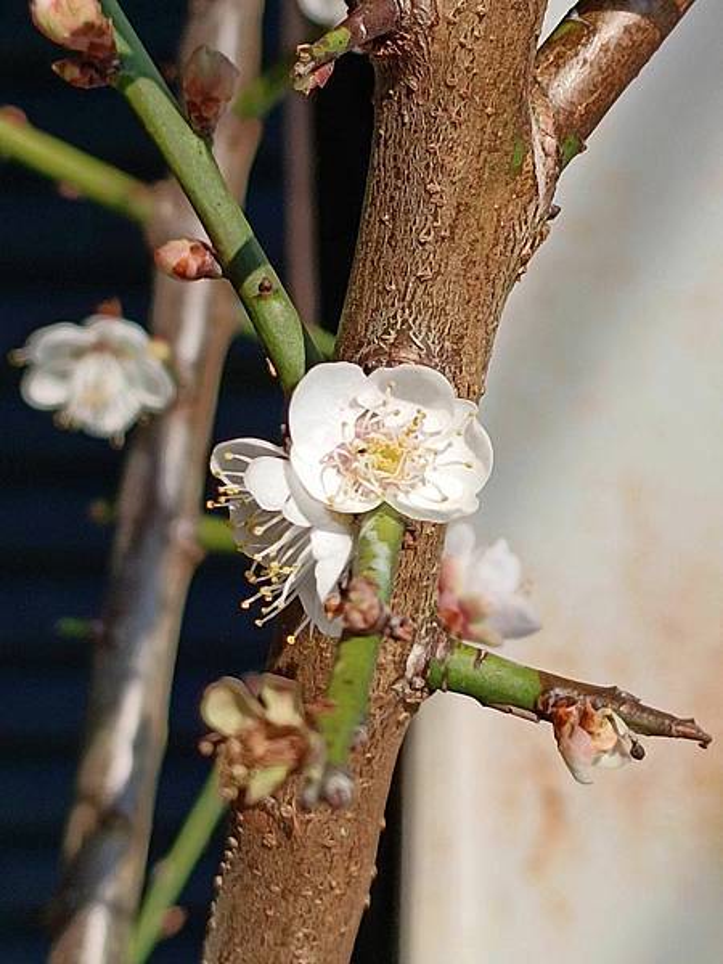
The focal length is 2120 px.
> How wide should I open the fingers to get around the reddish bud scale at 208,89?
0.6 cm
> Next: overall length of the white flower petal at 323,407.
1.3 cm
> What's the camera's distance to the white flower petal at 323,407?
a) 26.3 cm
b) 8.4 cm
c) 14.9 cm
a)
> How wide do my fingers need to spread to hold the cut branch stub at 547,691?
0.5 cm
